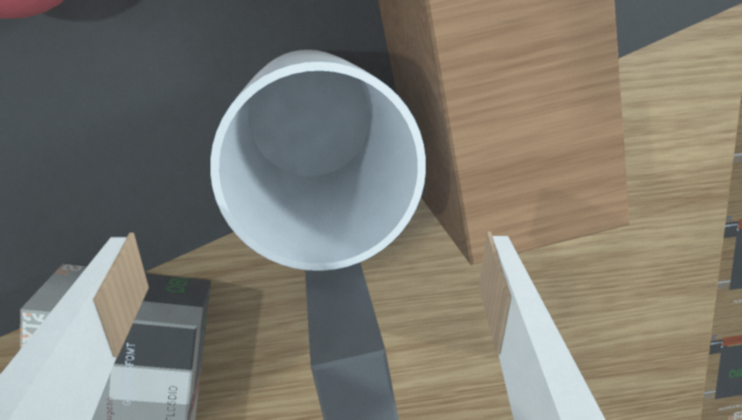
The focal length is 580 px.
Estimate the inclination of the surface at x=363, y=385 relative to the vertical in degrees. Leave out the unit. 90
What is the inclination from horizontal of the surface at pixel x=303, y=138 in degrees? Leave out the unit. 0
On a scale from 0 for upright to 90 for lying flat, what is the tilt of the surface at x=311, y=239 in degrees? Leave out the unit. 0
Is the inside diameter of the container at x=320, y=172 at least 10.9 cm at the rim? no
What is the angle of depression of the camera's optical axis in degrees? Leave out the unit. 70
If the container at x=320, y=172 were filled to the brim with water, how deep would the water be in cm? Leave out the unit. 8.6
